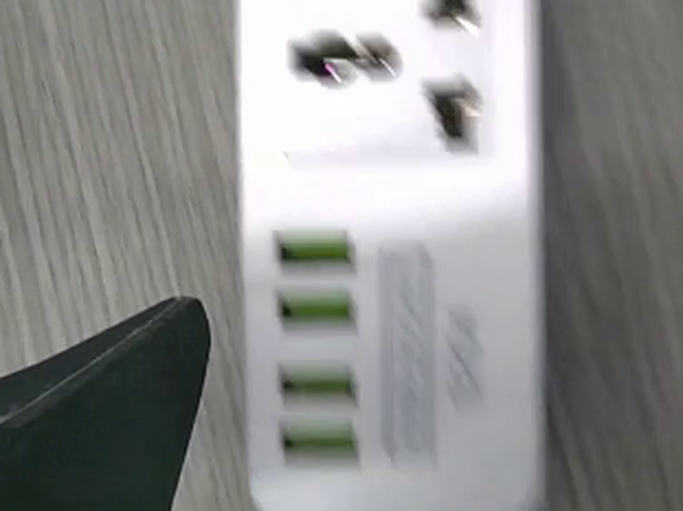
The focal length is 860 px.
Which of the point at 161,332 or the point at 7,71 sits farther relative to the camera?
the point at 7,71

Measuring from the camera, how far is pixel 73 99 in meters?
0.18

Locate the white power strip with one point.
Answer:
(385, 134)

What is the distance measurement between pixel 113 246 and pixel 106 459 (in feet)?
0.25

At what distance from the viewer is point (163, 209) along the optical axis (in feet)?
0.60

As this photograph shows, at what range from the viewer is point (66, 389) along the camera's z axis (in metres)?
0.11

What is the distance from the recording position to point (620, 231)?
0.16m

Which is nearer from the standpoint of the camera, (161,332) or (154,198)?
(161,332)

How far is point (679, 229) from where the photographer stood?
0.16m

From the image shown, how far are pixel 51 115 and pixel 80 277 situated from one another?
3.4cm

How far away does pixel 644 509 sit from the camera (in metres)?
0.16

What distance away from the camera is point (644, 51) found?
158 mm

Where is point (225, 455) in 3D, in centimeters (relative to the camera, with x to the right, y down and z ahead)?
(-2.3, 4.0, 18.0)

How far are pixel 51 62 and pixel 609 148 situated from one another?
11.5cm

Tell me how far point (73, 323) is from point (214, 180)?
1.65 inches

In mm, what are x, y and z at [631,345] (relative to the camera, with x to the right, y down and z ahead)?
(56, 17, 161)

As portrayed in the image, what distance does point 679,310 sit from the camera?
0.16m
